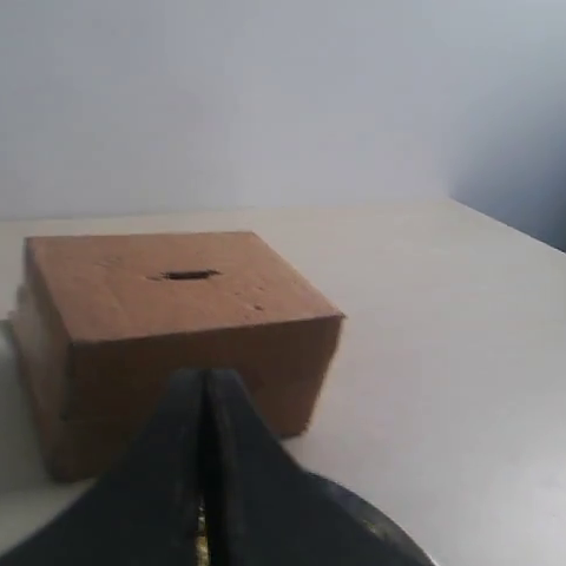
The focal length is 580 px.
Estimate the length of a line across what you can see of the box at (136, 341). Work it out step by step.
Physical size ≈ 22.1 cm
Endpoints: (21, 365), (328, 302)
Apparent size = √((328 − 21)² + (365 − 302)²) = 313 px
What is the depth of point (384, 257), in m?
0.770
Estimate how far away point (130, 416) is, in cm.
35.7
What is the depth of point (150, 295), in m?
0.377
